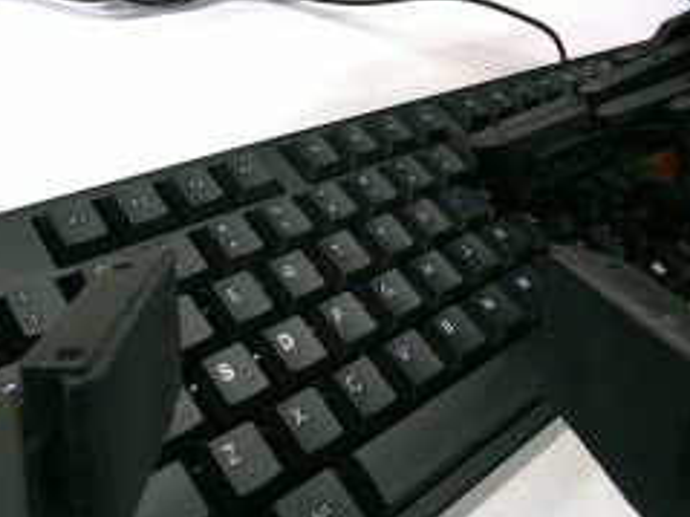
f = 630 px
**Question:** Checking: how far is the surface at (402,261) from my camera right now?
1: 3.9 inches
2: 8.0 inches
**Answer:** 2: 8.0 inches

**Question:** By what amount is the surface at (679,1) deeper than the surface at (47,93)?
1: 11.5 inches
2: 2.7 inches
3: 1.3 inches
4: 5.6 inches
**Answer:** 1: 11.5 inches

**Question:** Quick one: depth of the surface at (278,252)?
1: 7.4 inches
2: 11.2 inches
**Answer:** 1: 7.4 inches

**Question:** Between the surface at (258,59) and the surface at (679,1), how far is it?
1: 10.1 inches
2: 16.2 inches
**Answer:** 2: 16.2 inches

